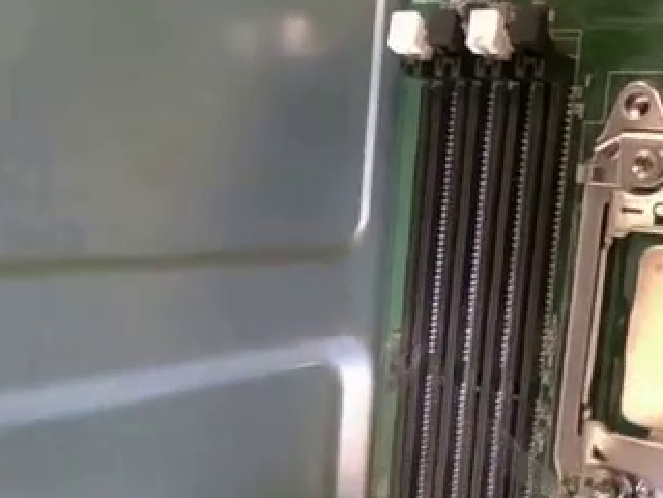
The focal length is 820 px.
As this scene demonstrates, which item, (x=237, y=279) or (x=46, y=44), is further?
(x=237, y=279)

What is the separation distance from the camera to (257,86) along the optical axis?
17.6cm

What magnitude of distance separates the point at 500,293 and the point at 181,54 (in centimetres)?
8.4

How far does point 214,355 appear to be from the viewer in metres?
0.176

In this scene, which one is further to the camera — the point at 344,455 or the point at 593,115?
the point at 344,455

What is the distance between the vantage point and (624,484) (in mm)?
164

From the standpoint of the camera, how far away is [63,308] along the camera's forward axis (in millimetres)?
148

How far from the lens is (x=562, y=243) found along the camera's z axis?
0.178 m

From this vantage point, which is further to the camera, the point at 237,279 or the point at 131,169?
the point at 237,279

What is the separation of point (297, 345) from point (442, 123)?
0.205 feet

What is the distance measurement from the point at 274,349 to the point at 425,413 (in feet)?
0.141

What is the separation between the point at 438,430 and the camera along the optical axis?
0.201 metres

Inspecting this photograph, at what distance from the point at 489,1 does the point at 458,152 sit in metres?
0.035

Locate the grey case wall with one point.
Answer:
(102, 343)

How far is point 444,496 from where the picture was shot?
198 millimetres

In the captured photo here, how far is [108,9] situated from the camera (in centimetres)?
14.9

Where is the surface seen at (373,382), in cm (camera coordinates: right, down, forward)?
(1.1, 3.5, 21.4)

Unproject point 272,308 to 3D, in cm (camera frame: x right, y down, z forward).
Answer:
(-1.3, 1.3, 18.7)
